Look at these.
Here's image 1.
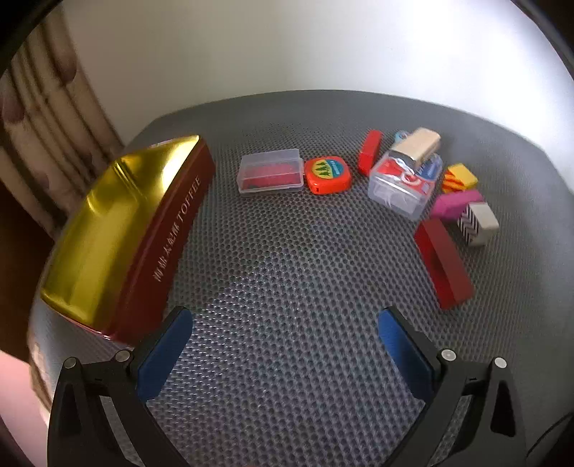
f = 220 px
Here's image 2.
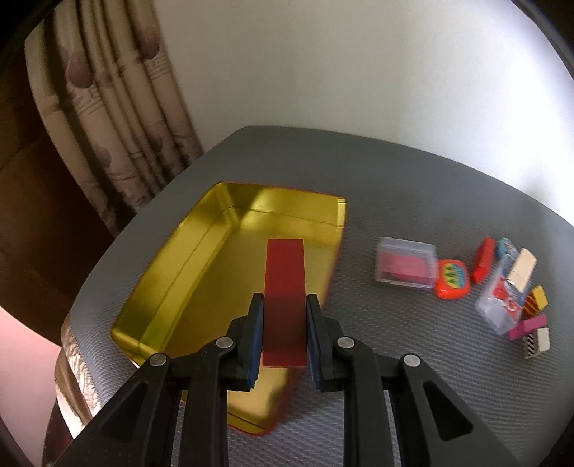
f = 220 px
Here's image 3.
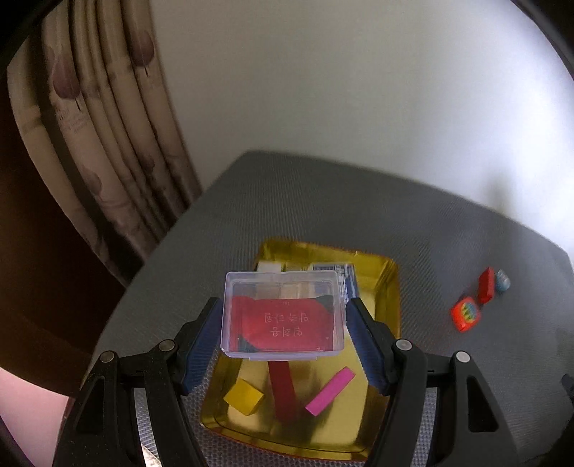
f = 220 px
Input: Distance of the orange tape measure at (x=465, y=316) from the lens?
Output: 23.6cm
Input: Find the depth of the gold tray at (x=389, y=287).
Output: 26.0cm
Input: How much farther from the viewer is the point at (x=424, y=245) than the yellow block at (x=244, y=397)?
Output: 15.9cm
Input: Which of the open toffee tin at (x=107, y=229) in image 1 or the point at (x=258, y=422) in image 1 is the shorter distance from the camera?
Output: The point at (x=258, y=422) in image 1
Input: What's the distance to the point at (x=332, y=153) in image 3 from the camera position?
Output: 51.8cm
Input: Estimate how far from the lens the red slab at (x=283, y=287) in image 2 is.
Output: 12.3cm
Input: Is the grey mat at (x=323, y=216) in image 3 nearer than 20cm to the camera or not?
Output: No
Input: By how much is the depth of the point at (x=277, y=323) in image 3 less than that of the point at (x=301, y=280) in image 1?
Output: 5.4cm
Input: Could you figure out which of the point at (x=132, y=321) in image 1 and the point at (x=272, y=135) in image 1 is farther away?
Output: The point at (x=272, y=135) in image 1
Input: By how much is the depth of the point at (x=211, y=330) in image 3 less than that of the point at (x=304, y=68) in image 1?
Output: 27.4cm
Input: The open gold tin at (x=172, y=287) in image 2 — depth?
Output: 24.4cm
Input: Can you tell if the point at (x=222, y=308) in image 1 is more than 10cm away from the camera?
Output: Yes
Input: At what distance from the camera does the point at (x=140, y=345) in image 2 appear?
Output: 19.1cm
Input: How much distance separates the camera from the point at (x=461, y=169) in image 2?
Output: 34.2cm
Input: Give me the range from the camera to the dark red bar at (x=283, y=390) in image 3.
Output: 19.9cm
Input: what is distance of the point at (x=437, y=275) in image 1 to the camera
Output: 14.8cm
